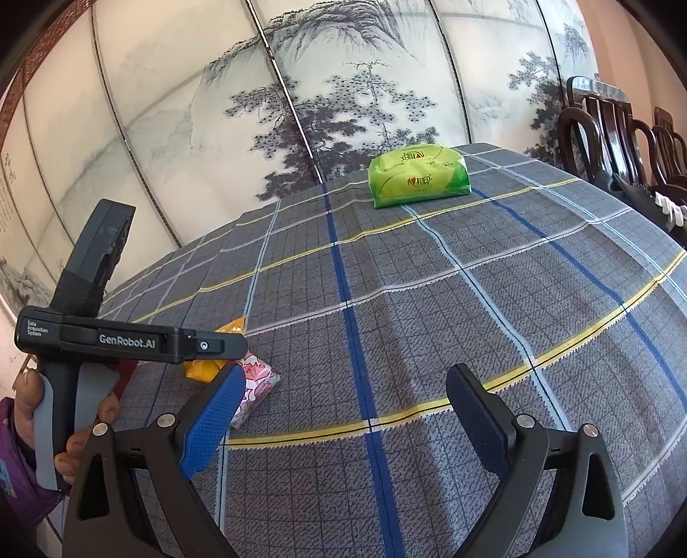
Which one is more distant from the lens: point x=161, y=292 or point x=260, y=146? point x=260, y=146
Point x=152, y=384 is it farther from camera than point x=526, y=118? Reply YES or NO. NO
What is the depth value of point x=287, y=332? Roughly is fine. Say it as you would aloud. two hundred twenty-one millimetres
Work out which of point x=250, y=418 and point x=177, y=167 is closer to the camera. point x=250, y=418
